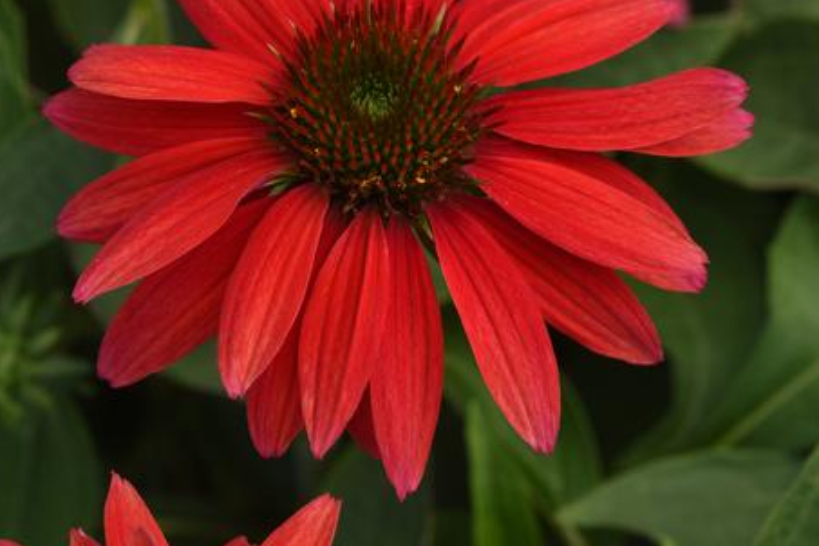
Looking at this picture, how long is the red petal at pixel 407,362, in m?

0.034

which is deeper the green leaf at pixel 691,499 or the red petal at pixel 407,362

green leaf

